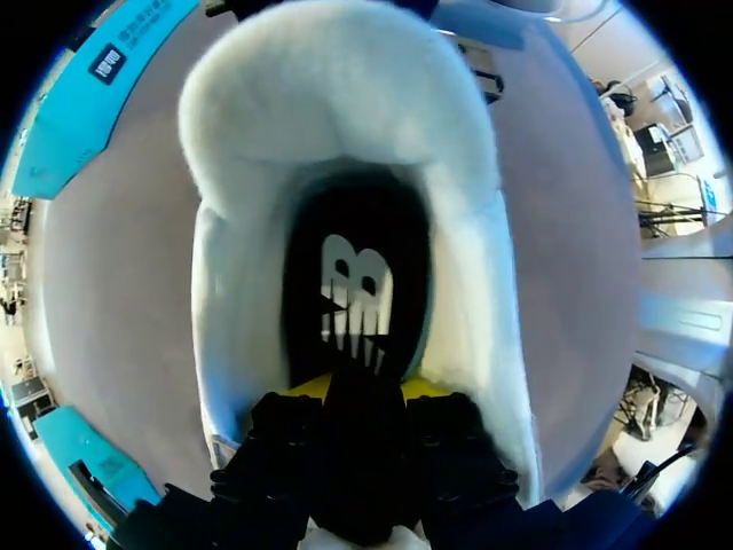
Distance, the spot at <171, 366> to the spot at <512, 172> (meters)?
Around 0.29 m
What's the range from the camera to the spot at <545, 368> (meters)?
Around 0.14 m
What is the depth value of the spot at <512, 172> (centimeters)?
Around 13 cm
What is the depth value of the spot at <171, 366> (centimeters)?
Around 13 cm
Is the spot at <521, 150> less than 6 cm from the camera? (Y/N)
N
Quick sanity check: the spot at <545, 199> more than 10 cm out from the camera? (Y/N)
Y
